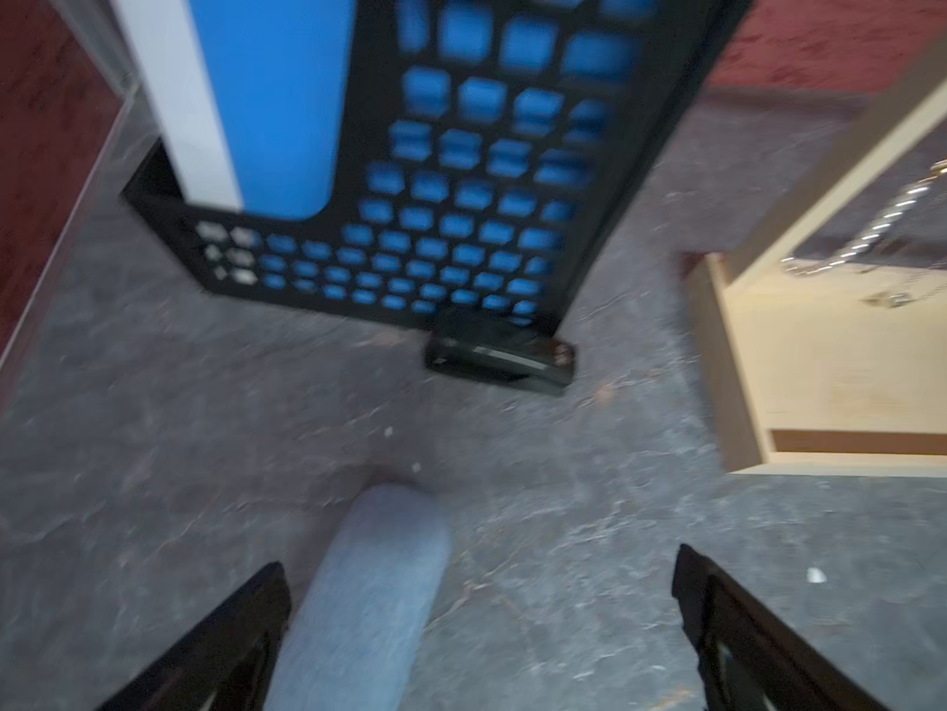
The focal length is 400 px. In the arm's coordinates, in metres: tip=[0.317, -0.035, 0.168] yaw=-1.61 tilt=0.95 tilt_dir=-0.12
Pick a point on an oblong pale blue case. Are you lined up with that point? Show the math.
Oblong pale blue case: at (366, 603)
Where the gripper would land, going straight down: (460, 576)
Gap right in the image ~ -0.047 m
Gap up in the image ~ -0.010 m
Image right, in the arm's axes = (cos(yaw), sin(yaw)) = (cos(-1.61), sin(-1.61)) = (-0.039, -0.999)
Image up, in the arm's axes = (-sin(yaw), cos(yaw)) = (0.999, -0.039)
Move = gap right * image right + gap up * image up = -0.047 * (-0.039, -0.999) + (-0.010) * (0.999, -0.039) = (-0.008, 0.047) m
Goal = tip + move = (0.317, -0.035) + (-0.008, 0.047) = (0.309, 0.012) m
Distance to move = sqrt((-0.008)**2 + 0.047**2) = 0.048 m
Lined up (within 0.02 m)? 0.048 >= 0.02, so no
